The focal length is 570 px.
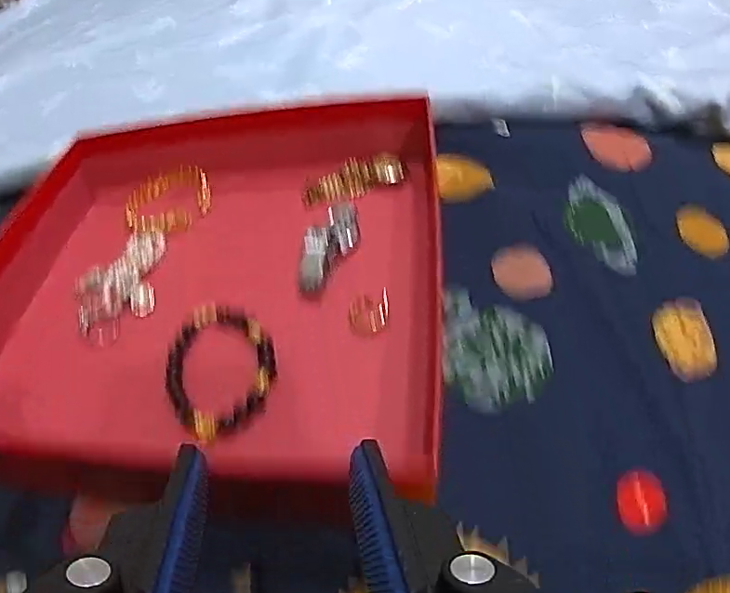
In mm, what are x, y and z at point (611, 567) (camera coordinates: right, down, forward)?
(91, 93, 175)

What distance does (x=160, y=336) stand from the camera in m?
0.276

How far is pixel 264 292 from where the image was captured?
29.0 cm

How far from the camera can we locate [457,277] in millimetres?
281

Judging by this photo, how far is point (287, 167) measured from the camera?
1.176 feet

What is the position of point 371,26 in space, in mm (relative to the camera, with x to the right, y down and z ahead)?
(12, -230, 456)

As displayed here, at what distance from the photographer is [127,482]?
7.15 inches

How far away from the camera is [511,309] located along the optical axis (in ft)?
0.865

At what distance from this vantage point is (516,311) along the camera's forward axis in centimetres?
26.2

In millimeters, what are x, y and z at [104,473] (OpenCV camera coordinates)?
(-90, 62, 180)

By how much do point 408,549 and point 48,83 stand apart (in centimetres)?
55.6

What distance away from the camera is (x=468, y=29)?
43.6cm

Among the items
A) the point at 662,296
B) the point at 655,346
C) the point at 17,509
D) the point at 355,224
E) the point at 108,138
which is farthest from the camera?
the point at 108,138

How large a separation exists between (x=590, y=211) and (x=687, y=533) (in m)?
0.187

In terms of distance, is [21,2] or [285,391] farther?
[21,2]

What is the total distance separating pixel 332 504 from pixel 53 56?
1.924ft

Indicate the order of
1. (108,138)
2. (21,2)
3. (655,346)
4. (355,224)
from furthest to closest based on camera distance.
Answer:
(21,2) → (108,138) → (355,224) → (655,346)

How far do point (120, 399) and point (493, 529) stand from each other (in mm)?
175

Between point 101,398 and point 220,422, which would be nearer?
point 220,422

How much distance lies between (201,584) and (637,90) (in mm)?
387

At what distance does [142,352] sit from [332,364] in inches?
3.80

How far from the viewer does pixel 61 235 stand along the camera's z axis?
1.104 feet

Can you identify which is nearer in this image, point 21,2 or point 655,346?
point 655,346
